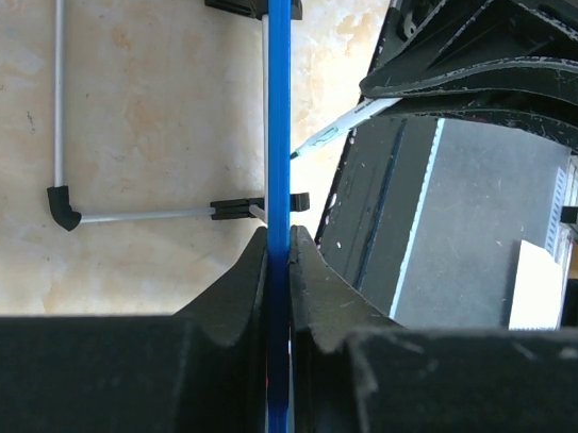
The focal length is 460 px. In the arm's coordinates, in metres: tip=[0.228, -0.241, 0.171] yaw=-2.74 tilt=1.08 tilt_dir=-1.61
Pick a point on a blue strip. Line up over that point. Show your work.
Blue strip: pixel (275, 7)
Where the gripper would land: (113, 220)
Error right in the image ≈ -0.023 m, after correcting for the viewing angle (in raw pixels, the point is right of the landing spot)
Error up in the image ≈ 0.060 m
Image right, in the arm's axes = (cos(yaw), sin(yaw)) = (cos(-2.74), sin(-2.74)) = (-0.920, -0.391)
Image up, in the arm's axes = (-sin(yaw), cos(yaw)) = (0.391, -0.920)
Move = error right × image right + error up × image up = -0.023 × (-0.920, -0.391) + 0.060 × (0.391, -0.920) = (0.045, -0.046) m
Target = tip + move = (0.228, -0.241) + (0.045, -0.046) = (0.273, -0.287) m
Length of the move = √(0.045² + (-0.046)²) = 0.064 m
Already lined up (within 0.02 m)? 0.064 ≥ 0.02, so no
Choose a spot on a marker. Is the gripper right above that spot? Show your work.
Marker: pixel (368, 107)
Where the gripper would land: (113, 220)
Error right in the image ≈ 0.099 m
Error up in the image ≈ 0.062 m
Image right, in the arm's axes = (cos(yaw), sin(yaw)) = (cos(-2.74), sin(-2.74)) = (-0.920, -0.391)
Image up, in the arm's axes = (-sin(yaw), cos(yaw)) = (0.391, -0.920)
Move = error right × image right + error up × image up = 0.099 × (-0.920, -0.391) + 0.062 × (0.391, -0.920) = (-0.067, -0.096) m
Target = tip + move = (0.228, -0.241) + (-0.067, -0.096) = (0.161, -0.337) m
Length of the move = √((-0.067)² + (-0.096)²) = 0.117 m
Lined up (within 0.02 m)? 0.117 ≥ 0.02, so no
